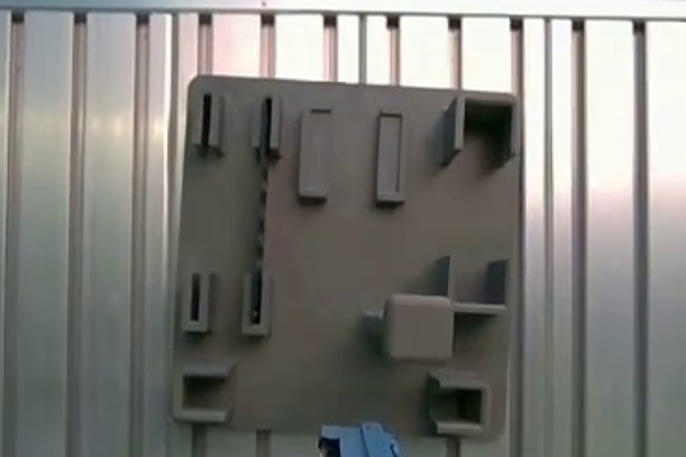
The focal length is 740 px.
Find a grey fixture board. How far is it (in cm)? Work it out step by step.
Position in the image: (350, 244)
Edges: (181, 251), (513, 267)
Size in pixels = √((513 - 181)² + (267 - 251)²) = 332 px
Physical size ≈ 19.8 cm
Distance = focal length · physical size / size in pixels = 740 · 19.8 / 332 = 44.1 cm
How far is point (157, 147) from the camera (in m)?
0.459
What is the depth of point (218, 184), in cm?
45.2
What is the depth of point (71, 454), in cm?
45.3
